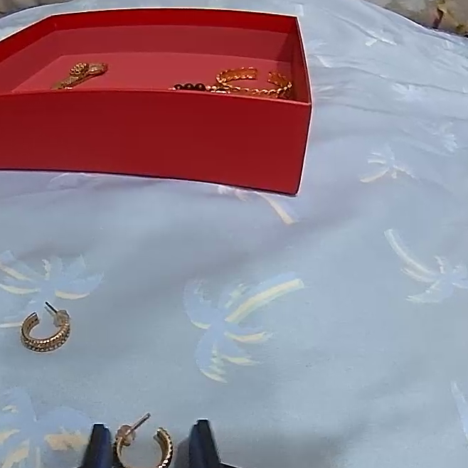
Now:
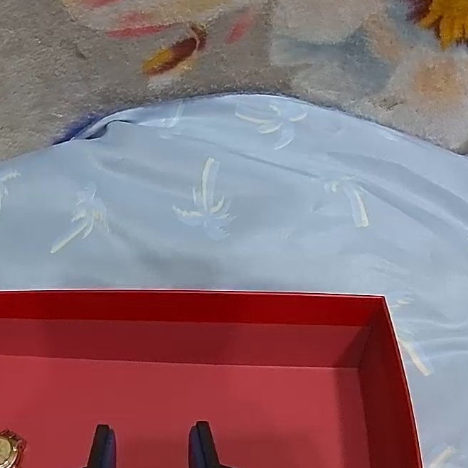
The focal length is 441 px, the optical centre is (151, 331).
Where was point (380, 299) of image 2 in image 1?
[296, 17]
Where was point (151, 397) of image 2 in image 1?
[179, 58]
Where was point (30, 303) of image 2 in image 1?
[123, 14]
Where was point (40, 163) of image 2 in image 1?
out of view
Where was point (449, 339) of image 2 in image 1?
[346, 60]
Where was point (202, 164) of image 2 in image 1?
out of view
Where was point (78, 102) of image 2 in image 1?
out of view
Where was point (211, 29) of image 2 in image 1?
out of view
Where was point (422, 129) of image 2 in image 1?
out of view
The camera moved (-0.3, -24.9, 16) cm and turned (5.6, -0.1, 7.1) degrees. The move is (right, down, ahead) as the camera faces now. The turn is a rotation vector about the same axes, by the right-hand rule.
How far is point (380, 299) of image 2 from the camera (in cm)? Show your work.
In image 1: (296, 17)
Lens distortion: too large to triangulate
Depth by eye: about 17.0 cm
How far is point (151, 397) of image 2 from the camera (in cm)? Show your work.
In image 1: (179, 58)
Lens distortion: too large to triangulate
Depth by eye: about 21.1 cm
